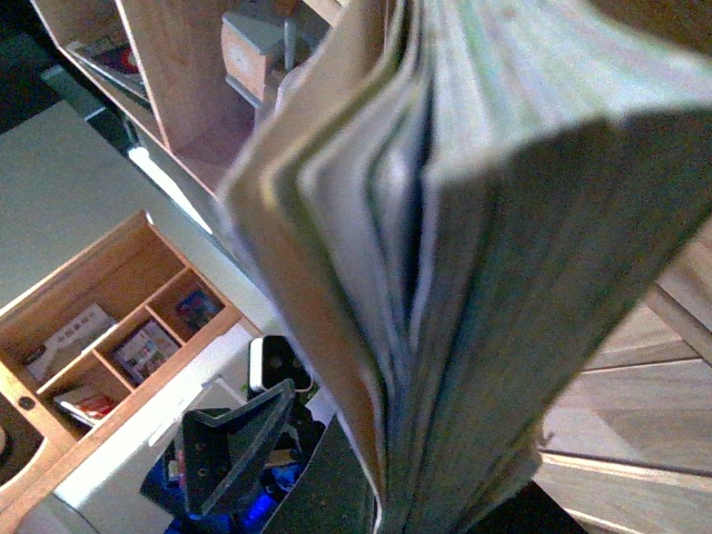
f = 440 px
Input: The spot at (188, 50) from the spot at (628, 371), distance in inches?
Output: Around 30.4 inches.
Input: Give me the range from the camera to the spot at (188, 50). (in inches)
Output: Around 28.9 inches.
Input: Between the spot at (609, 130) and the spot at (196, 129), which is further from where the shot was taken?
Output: The spot at (196, 129).
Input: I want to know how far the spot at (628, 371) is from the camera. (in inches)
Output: Around 14.9 inches.
